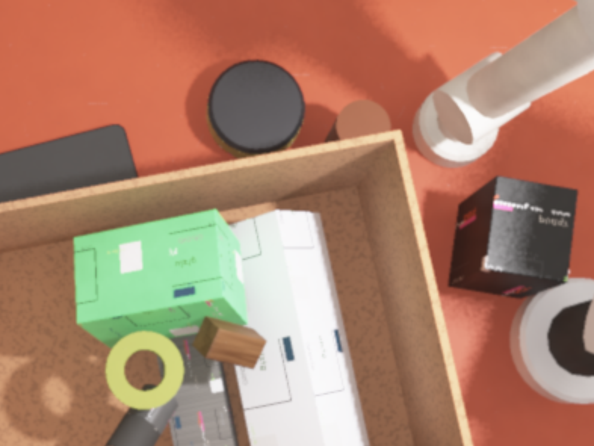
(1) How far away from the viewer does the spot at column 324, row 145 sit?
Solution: Close to 810 millimeters.
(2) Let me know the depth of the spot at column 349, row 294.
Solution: It's 962 millimeters away.
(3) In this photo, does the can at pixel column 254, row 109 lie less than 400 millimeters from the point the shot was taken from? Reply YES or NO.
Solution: NO.
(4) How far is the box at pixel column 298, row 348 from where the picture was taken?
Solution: I'd estimate 857 millimeters.
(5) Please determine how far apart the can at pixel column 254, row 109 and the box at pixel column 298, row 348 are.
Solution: approx 219 millimeters
